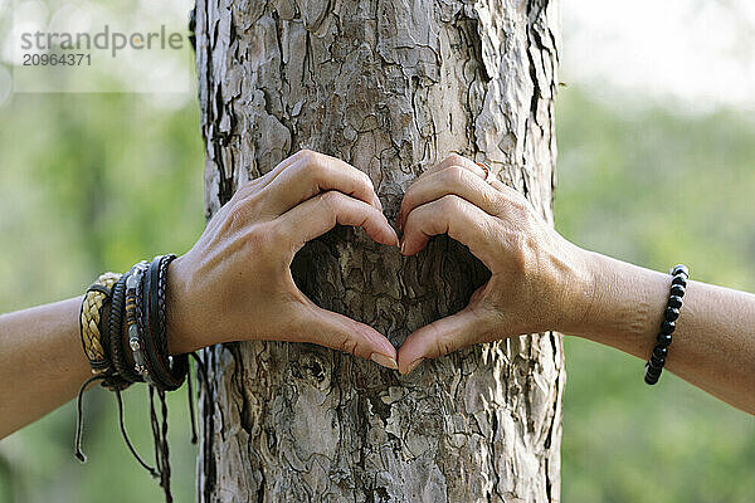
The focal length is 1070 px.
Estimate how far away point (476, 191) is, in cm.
50.6
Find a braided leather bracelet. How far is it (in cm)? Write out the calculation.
Location: (95, 320)
Opposite edges: (92, 371), (102, 274)
Size in pixels = sqrt((102 - 92)^2 + (371 - 274)^2) = 98 px
True size: about 5.0 cm
Distance = focal length * true size / size in pixels = 1070 * 5.0 / 98 = 54.6 cm
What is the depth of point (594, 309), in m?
0.53
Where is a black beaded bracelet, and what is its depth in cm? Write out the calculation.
Location: (667, 323)
Opposite edges: (651, 384), (683, 265)
Size in pixels = sqrt((683 - 651)^2 + (384 - 265)^2) = 123 px
True size: about 6.2 cm
Distance = focal length * true size / size in pixels = 1070 * 6.2 / 123 = 53.9 cm
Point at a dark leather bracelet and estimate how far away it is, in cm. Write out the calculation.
Location: (156, 332)
Opposite edges: (152, 260), (165, 390)
Size in pixels = sqrt((165 - 152)^2 + (390 - 260)^2) = 131 px
True size: about 6.5 cm
Distance = focal length * true size / size in pixels = 1070 * 6.5 / 131 = 53.1 cm
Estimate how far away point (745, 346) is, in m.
0.54
